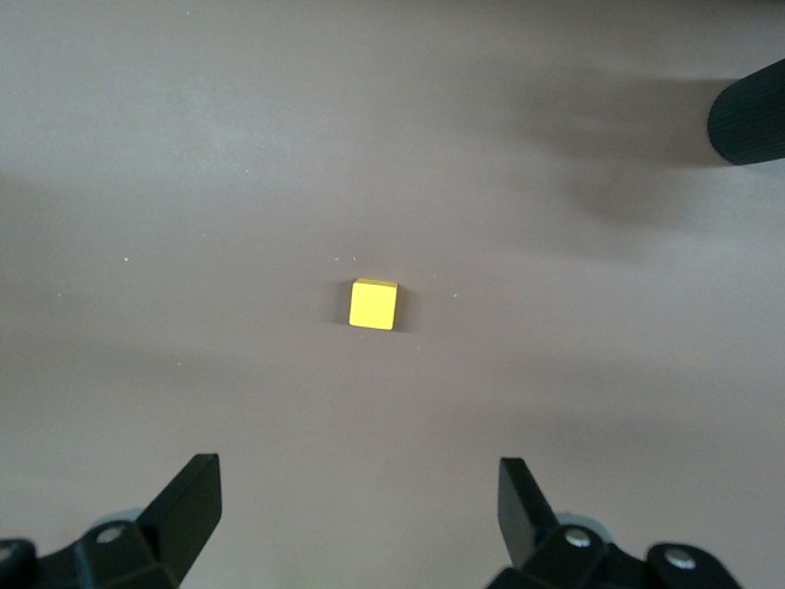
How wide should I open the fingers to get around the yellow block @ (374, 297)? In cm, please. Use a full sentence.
From the image, the width of the yellow block @ (374, 297) is estimated at 5.0 cm.
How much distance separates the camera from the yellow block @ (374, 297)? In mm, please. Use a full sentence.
In camera coordinates, the yellow block @ (374, 297) has a depth of 540 mm.
